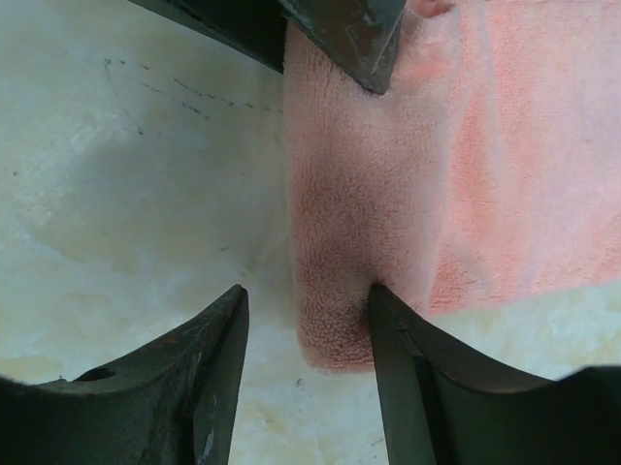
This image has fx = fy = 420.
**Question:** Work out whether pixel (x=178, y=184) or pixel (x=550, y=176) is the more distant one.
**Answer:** Pixel (x=550, y=176).

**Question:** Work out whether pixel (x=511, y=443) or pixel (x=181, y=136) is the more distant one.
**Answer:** Pixel (x=181, y=136).

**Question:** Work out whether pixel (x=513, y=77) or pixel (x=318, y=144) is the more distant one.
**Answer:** Pixel (x=513, y=77).

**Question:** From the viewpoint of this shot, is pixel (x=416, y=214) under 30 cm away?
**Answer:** Yes.

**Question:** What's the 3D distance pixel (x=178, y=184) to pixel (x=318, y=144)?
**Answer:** 5.2 cm.

